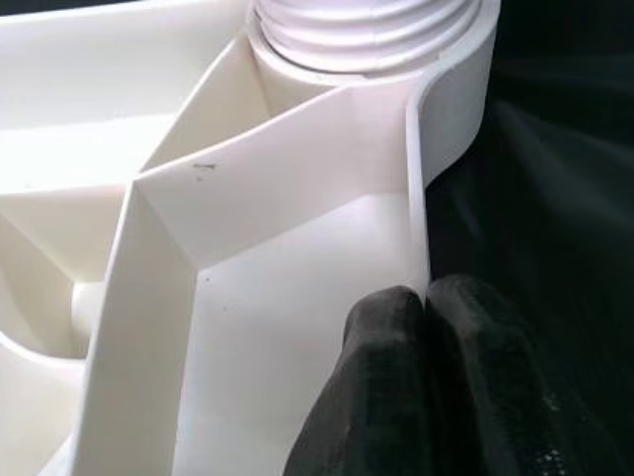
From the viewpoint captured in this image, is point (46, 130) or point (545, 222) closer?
point (545, 222)

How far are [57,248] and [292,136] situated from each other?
0.235 ft

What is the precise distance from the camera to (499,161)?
16.5 cm

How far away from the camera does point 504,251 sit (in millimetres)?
148

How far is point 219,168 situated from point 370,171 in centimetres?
3.9

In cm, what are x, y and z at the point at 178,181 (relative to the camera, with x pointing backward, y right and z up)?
(-15.0, -3.2, 1.3)

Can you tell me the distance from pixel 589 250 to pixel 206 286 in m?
0.097

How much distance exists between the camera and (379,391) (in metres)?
0.062

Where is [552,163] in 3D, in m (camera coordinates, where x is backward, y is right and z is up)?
(-0.161, 0.063, 0.020)

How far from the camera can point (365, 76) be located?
13.6 cm

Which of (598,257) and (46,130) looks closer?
(598,257)

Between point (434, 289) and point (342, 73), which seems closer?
point (434, 289)

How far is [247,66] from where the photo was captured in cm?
17.1

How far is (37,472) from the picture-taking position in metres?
0.148

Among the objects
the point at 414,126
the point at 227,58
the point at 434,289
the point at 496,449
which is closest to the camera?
the point at 496,449

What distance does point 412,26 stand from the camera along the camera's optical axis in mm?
127

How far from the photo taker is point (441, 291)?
8.6 cm

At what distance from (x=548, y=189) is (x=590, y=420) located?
0.350 ft

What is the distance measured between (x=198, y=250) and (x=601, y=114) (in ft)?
0.382

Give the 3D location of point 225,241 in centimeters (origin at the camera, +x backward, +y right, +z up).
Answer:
(-16.5, -2.4, -0.1)

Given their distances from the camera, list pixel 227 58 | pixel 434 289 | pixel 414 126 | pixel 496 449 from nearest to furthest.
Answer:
pixel 496 449 → pixel 434 289 → pixel 414 126 → pixel 227 58

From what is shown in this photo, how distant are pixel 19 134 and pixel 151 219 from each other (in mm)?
100

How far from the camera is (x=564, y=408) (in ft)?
0.197
